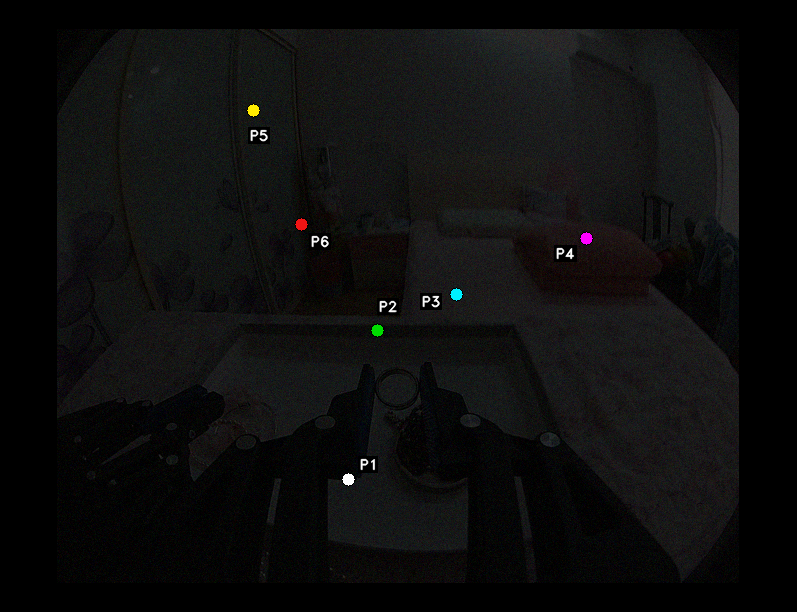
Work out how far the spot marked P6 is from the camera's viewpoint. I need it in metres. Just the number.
2.078
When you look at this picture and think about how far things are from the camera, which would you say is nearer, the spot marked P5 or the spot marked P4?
spot marked P4
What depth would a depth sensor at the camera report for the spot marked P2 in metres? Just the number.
0.283
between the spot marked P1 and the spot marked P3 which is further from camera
spot marked P3
